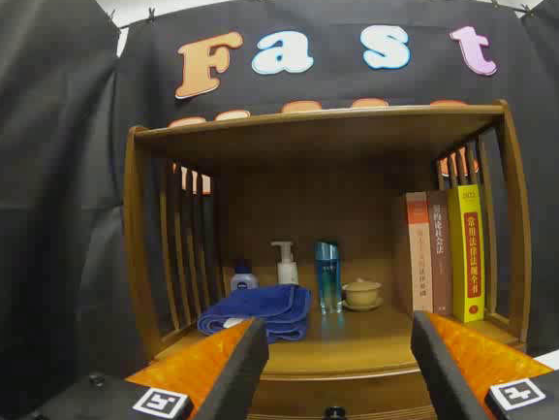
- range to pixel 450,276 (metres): 0.540
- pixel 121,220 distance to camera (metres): 1.091
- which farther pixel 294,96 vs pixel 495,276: pixel 294,96
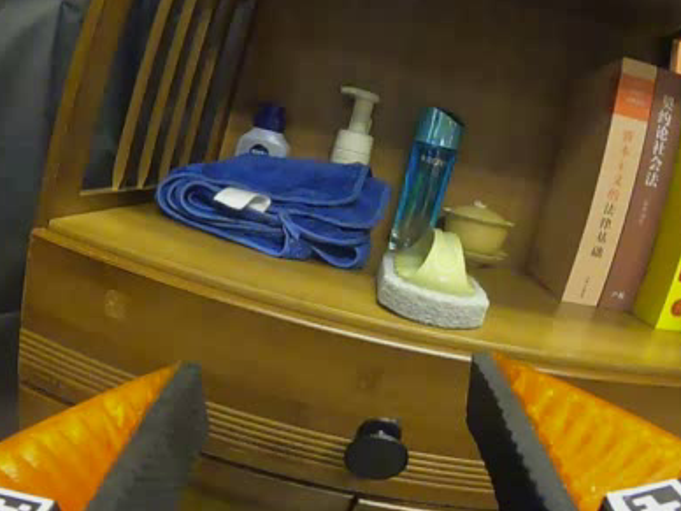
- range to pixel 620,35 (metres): 0.653
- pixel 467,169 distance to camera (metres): 0.709
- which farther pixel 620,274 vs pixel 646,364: pixel 620,274
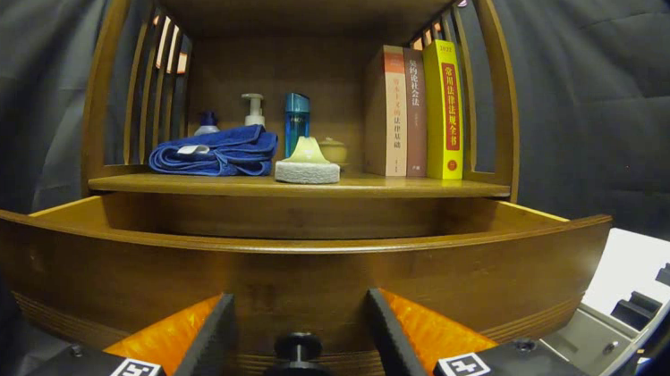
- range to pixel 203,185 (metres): 0.299
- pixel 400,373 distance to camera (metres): 0.081
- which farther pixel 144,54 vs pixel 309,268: pixel 144,54
